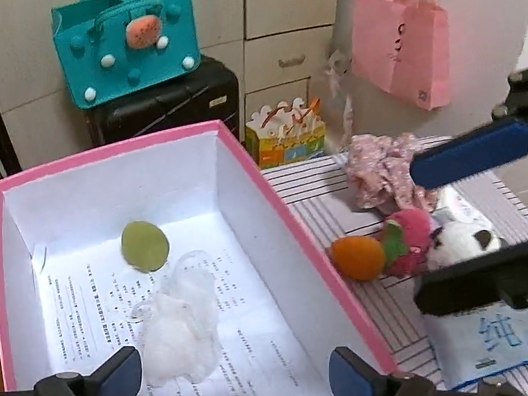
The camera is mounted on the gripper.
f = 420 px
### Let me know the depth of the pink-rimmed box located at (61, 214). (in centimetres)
Around 36 centimetres.

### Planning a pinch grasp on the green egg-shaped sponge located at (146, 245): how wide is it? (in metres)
Around 0.04 metres.

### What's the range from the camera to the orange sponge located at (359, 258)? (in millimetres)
Around 366 millimetres.

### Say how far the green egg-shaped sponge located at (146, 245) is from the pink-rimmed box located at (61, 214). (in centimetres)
Around 8 centimetres.

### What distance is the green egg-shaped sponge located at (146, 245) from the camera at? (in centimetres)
Around 37 centimetres.

